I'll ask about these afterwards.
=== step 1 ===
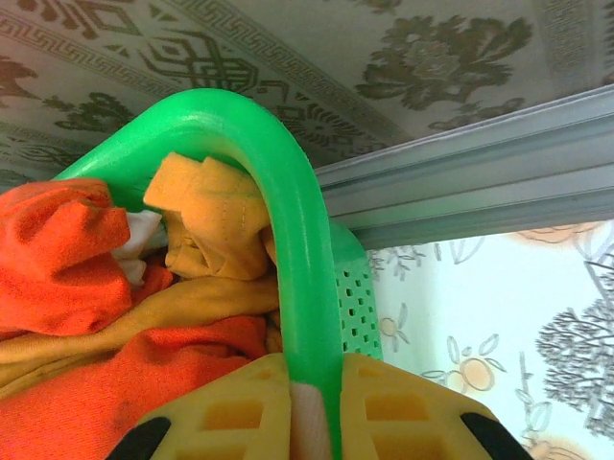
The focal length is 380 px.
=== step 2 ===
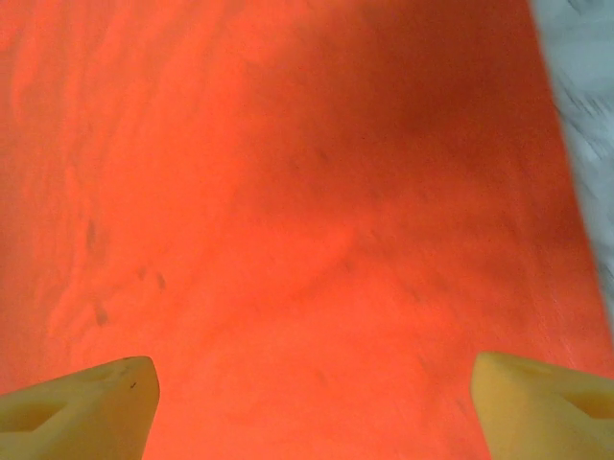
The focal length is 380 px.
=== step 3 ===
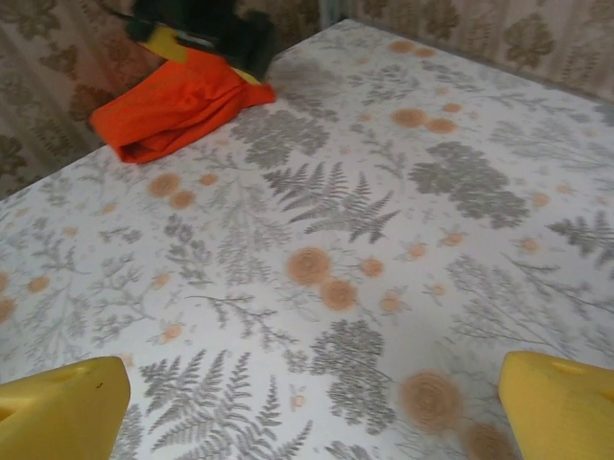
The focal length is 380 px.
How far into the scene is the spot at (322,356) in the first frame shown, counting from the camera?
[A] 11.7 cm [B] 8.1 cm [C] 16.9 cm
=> B
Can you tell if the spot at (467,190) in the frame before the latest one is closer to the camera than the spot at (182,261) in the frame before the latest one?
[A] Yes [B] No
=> A
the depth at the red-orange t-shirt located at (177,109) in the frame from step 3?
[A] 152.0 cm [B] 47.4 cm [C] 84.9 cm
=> B
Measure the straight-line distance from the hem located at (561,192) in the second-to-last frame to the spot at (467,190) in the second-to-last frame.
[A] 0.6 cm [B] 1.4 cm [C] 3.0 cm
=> C
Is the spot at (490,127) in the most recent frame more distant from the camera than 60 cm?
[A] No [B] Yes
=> A
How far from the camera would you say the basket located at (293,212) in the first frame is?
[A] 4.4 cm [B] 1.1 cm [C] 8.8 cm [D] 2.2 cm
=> C
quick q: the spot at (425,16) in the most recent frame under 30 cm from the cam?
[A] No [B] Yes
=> A
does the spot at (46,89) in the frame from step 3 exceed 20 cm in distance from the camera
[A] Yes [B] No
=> A
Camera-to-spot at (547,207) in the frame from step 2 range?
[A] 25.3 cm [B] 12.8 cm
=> B
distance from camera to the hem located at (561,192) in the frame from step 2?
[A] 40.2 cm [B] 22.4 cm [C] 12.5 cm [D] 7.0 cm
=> C
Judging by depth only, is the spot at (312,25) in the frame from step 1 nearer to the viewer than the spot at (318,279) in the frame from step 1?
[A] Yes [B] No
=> B
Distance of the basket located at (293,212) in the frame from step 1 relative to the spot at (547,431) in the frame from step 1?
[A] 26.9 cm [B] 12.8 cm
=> B
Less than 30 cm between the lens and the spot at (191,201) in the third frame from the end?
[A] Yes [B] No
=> A
